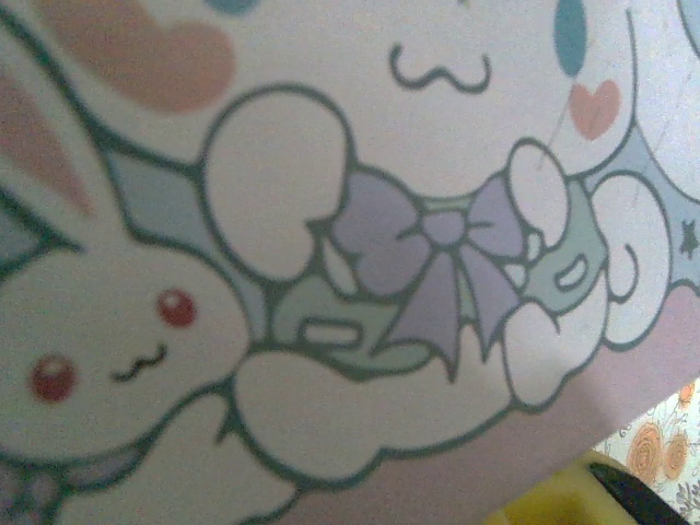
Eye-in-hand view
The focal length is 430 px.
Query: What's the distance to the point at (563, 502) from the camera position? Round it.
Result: 6 centimetres.
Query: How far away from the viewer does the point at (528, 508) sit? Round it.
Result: 6 centimetres.
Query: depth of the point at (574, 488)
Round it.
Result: 6 centimetres.
